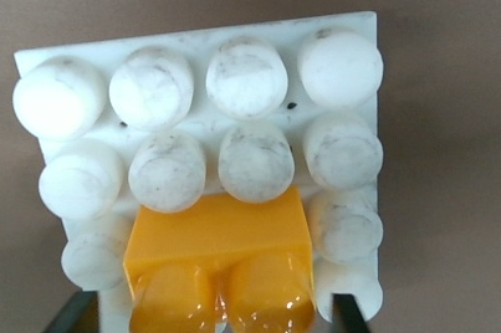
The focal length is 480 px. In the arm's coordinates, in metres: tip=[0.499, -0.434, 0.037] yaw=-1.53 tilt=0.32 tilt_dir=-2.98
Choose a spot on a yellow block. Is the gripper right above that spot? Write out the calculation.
Yellow block: at (224, 260)
Where the gripper would land: (216, 311)
Gap right in the image ≈ 0.004 m
Gap up in the image ≈ 0.022 m
Image right, in the arm's axes = (cos(yaw), sin(yaw)) = (cos(-1.53), sin(-1.53)) = (0.041, -0.999)
Image up, in the arm's axes = (-sin(yaw), cos(yaw)) = (0.999, 0.041)
Move = gap right * image right + gap up * image up = 0.004 * (0.041, -0.999) + 0.022 * (0.999, 0.041) = (0.022, -0.003) m
New position = tip + move = (0.499, -0.434) + (0.022, -0.003) = (0.521, -0.437) m
Distance to move = sqrt(0.022^2 + (-0.003)^2) = 0.022 m
Lined up (within 0.02 m)? 0.022 >= 0.02, so no
